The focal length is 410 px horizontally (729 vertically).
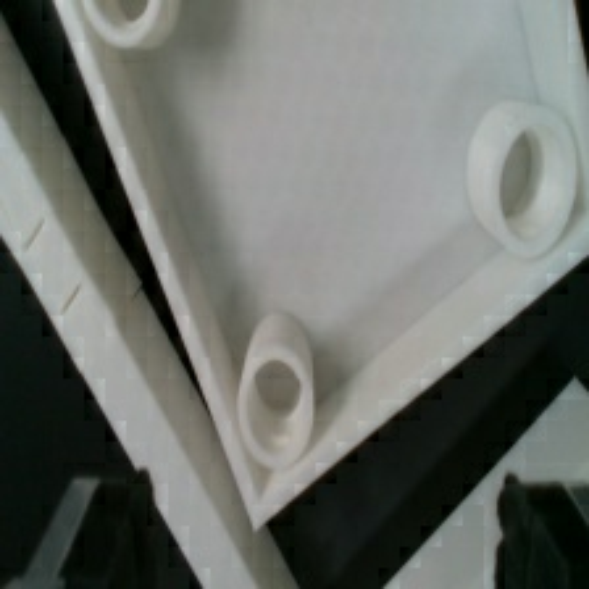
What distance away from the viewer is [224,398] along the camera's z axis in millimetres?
176

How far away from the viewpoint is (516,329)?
7.70 inches

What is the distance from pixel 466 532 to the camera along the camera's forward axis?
0.201m

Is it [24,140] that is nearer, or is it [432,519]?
[24,140]

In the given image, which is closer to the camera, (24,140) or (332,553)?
(24,140)

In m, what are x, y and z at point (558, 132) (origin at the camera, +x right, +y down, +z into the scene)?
(0.095, -0.032, 0.151)

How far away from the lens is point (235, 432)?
0.576 ft

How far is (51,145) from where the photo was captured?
7.05 inches

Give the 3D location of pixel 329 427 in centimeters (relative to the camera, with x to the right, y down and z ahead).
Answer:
(1.4, 3.4, 18.3)

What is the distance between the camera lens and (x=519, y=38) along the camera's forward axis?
171mm

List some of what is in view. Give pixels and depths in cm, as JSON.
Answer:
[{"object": "plate", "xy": [316, 185], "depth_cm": 18.6}]

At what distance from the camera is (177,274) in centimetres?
17.0

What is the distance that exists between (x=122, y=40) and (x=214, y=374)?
80 millimetres

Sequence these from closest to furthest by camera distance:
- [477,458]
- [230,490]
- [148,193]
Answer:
[148,193] < [230,490] < [477,458]

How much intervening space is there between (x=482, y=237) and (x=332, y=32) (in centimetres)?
8.4

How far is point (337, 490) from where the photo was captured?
0.212 m

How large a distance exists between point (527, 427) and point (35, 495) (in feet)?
0.823
